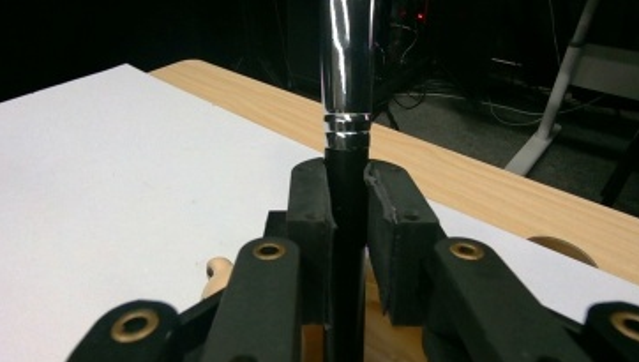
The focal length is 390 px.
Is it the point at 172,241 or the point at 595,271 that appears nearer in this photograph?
the point at 595,271

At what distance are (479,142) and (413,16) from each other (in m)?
0.696

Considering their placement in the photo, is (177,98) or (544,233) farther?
(177,98)

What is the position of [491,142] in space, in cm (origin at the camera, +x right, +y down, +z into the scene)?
(69.0, -15.7, 154.4)

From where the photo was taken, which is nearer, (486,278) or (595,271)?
(486,278)

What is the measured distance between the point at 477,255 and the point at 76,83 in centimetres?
54.1

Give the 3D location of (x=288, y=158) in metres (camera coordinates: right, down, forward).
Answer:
(-0.027, -0.020, 0.335)

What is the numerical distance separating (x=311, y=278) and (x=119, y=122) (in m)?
0.388

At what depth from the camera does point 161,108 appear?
41.4 centimetres

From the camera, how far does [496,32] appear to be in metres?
1.702

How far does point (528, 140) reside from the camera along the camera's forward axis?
1549mm

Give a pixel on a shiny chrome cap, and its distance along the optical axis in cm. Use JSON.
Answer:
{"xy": [346, 90], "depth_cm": 8.2}

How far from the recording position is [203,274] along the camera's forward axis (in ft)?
0.777

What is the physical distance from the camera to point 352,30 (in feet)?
0.262

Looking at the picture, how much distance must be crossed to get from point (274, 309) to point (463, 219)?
23.5cm

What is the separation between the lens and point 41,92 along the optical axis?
45.5 centimetres

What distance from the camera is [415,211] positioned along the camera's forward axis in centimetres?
7.4

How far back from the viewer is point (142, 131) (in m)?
0.376
